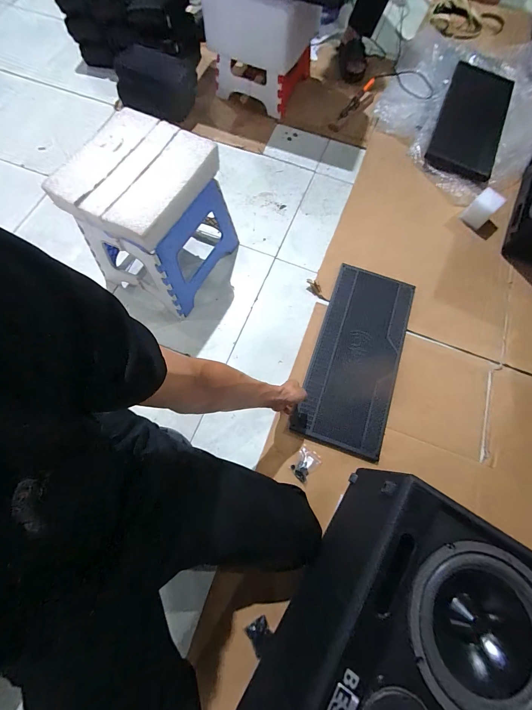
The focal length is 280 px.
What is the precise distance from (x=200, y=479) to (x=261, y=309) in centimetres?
51.1

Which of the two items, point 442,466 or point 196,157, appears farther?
point 442,466

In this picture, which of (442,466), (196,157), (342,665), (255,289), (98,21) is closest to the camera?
(342,665)

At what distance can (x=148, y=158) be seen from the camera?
0.593 metres

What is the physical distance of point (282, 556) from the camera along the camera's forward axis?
0.517 meters

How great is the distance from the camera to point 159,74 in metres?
1.002

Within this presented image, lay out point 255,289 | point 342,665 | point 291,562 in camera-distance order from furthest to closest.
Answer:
1. point 255,289
2. point 291,562
3. point 342,665

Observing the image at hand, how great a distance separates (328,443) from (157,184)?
0.691m

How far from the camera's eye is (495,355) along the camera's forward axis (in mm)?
809

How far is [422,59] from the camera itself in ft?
3.650

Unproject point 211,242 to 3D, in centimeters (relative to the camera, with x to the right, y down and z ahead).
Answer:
(-17.2, -35.1, 89.1)

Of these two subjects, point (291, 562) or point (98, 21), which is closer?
point (291, 562)

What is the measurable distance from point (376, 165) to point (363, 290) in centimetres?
51.7

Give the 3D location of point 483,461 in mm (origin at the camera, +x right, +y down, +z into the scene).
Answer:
(544, 267, 713)

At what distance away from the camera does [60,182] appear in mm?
561

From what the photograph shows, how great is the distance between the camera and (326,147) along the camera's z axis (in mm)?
1049

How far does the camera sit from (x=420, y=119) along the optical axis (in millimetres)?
1031

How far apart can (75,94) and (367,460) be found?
5.239ft

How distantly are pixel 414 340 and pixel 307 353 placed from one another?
313mm

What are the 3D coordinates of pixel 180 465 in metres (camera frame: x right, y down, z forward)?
(-0.139, 0.180, 0.465)

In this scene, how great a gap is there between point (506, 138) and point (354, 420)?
4.107ft

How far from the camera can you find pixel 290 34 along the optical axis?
33.09 inches

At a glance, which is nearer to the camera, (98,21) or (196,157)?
(196,157)
